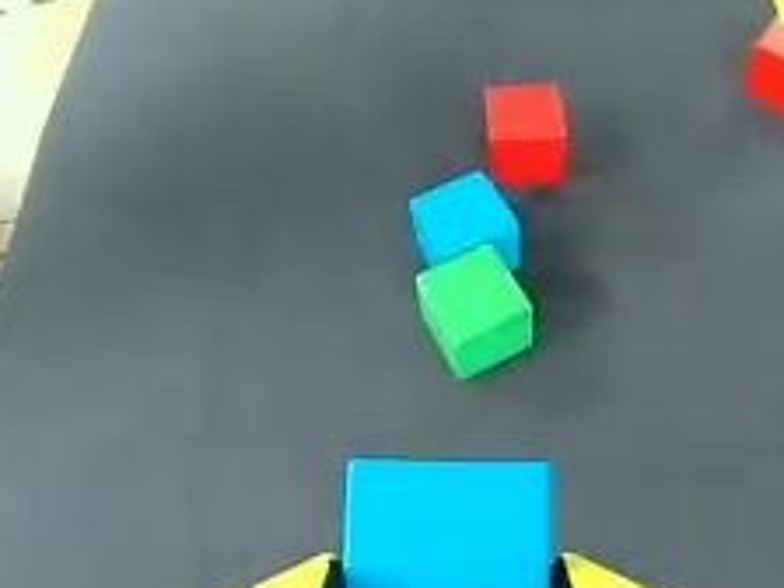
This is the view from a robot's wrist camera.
From this photo, how wide is the green cube at <477, 313>?
[a] 52 mm
[b] 20 mm
[c] 33 mm
Answer:
c
Judging from the image, how far is the red cube at <526, 113> from the green cube at <477, 313>?
[a] 57 mm
[b] 92 mm
Answer:
b
